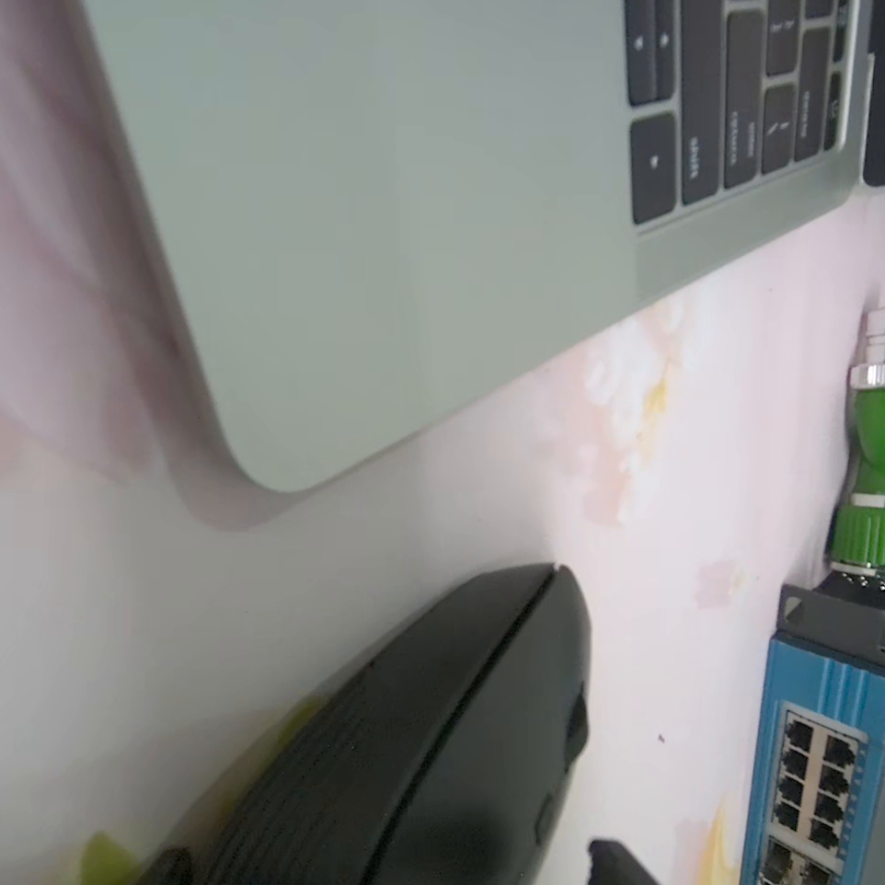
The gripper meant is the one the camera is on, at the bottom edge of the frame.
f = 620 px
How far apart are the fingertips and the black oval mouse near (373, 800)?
The separation between the fingertips and the black oval mouse near (373, 800) measures 0.8 in.

